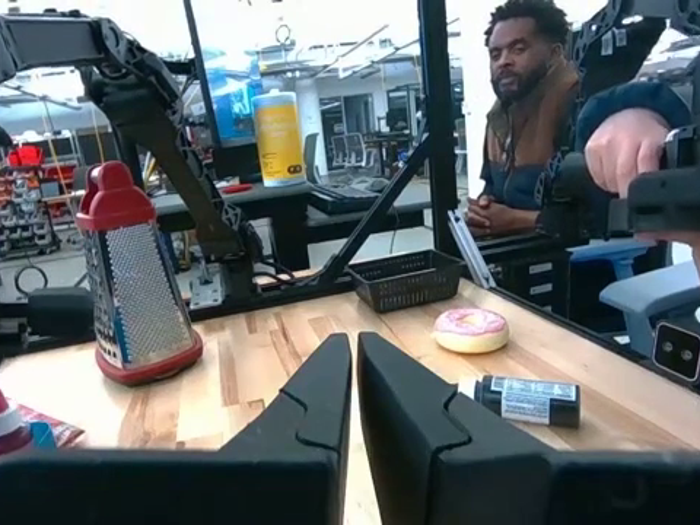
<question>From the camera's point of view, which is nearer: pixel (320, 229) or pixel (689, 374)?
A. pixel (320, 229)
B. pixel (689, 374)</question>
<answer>B. pixel (689, 374)</answer>
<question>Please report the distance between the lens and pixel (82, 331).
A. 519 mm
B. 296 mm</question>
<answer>B. 296 mm</answer>
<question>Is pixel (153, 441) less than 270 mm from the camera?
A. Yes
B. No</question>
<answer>B. No</answer>
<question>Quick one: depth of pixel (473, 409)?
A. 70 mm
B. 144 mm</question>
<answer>A. 70 mm</answer>
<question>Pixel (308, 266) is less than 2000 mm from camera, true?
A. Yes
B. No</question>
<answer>A. Yes</answer>
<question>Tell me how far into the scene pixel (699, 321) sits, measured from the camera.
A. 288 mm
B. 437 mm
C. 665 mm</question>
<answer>B. 437 mm</answer>
